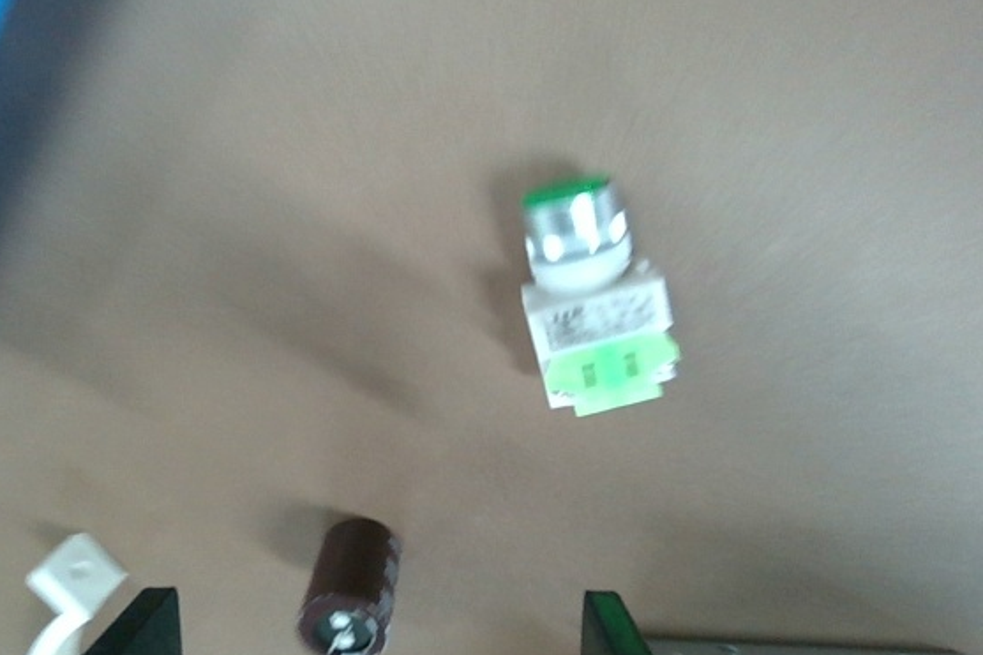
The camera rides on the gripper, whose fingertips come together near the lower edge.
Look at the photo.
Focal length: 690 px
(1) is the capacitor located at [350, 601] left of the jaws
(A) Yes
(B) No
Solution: (A)
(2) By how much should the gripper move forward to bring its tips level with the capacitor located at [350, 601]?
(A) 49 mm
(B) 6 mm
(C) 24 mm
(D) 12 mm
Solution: (A)
